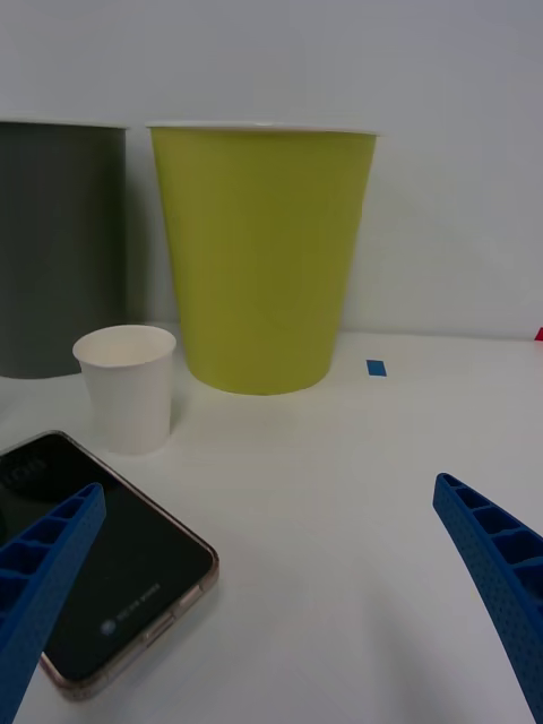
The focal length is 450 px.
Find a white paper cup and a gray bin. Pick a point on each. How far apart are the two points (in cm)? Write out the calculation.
White paper cup: pixel (129, 380), depth ≈ 30.0 cm
Gray bin: pixel (61, 205), depth ≈ 37.6 cm
Gap in the image plane ≈ 16.8 cm
Depth gap = 37.6 − 30.0 = 7.6 cm
Total distance = √(gap in the image plane² + depth gap²) = √(16.8² + 7.6²) = 18.4 cm
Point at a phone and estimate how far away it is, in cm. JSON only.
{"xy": [140, 569], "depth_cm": 20.4}
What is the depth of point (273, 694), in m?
0.194
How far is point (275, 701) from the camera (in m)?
0.191
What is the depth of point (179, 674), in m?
0.199
